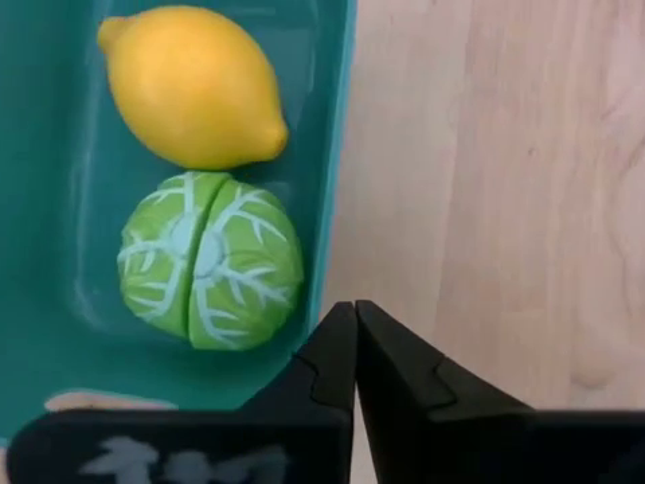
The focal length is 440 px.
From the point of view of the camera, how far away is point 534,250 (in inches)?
5.88

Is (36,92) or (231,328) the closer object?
(231,328)

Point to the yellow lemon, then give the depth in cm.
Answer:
[194, 82], 10.9 cm

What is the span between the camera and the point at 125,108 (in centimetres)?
11.5

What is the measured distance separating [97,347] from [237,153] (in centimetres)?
7.8

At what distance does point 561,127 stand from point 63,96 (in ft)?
0.551

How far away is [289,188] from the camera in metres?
0.147

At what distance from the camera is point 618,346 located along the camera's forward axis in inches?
5.87

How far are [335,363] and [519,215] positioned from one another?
0.106 m

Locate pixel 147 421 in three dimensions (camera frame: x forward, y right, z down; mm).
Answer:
(34, -14, 14)

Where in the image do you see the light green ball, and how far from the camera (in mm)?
(208,262), 109 mm

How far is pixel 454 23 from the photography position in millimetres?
149

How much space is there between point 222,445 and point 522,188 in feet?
0.464

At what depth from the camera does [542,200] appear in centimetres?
14.9

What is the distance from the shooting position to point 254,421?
3.4cm

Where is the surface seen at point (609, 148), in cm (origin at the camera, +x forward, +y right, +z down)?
(14.8, 9.6, -3.1)

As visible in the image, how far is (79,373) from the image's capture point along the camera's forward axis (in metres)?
0.123

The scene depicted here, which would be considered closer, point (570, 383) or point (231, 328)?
point (231, 328)
